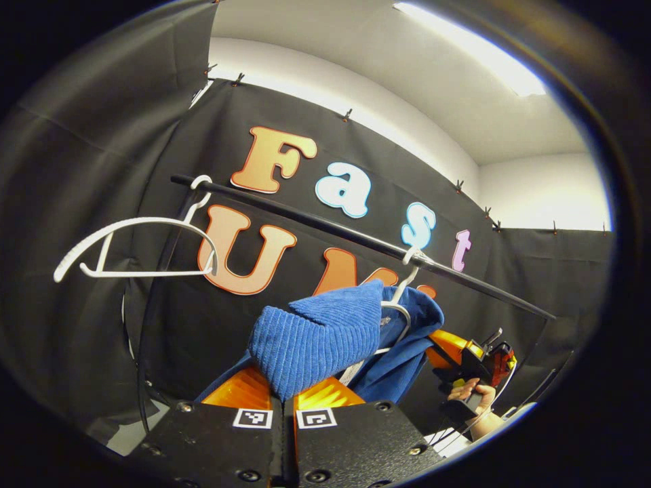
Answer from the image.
Q: How much distance separates the camera from the spot at pixel x=148, y=233? Reply in plain English.
A: The distance between the lens and the spot at pixel x=148, y=233 is 60.0 cm.
Q: Tell me the distance from the camera to the spot at pixel x=447, y=214. Reply in plain English.
A: From the viewpoint of this photo, the spot at pixel x=447, y=214 is 103.4 cm away.
Q: Distance of the spot at pixel x=354, y=91 from the lens? Reply in plain English.
A: Along the camera's viewing axis, the spot at pixel x=354, y=91 is 95.5 cm out.
Q: camera to the spot at pixel x=321, y=334 distance pls
Reply in plain English.
A: Along the camera's viewing axis, the spot at pixel x=321, y=334 is 11.4 cm out.
Q: farther from camera: the spot at pixel x=173, y=172 or the spot at pixel x=130, y=138? Reply in plain English.
A: Checking the spot at pixel x=173, y=172 against the spot at pixel x=130, y=138, the farther from the camera turns out to be the spot at pixel x=173, y=172.
Q: how far away is the spot at pixel x=284, y=199 from the camera in this shot
Reply in plain English.
A: The spot at pixel x=284, y=199 sits 74.4 cm from the camera.
